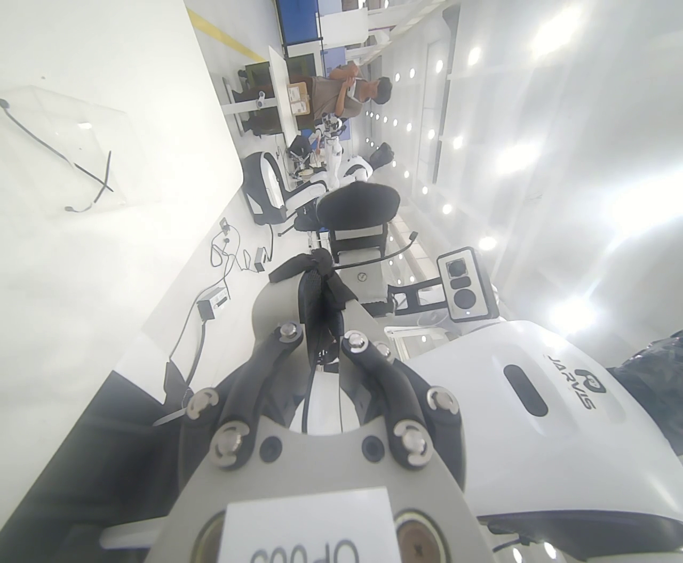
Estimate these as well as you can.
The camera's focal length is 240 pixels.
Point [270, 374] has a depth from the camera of 0.08 metres.
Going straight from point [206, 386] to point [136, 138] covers 1.51 metres.
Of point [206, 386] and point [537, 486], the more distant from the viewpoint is point [206, 386].
